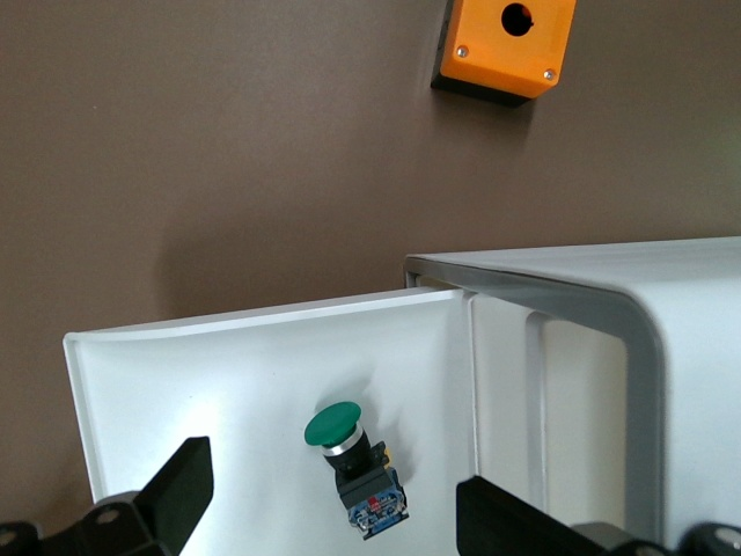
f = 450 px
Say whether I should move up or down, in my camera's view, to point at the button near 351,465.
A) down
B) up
A
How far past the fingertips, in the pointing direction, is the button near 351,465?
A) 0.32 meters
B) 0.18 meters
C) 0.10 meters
C
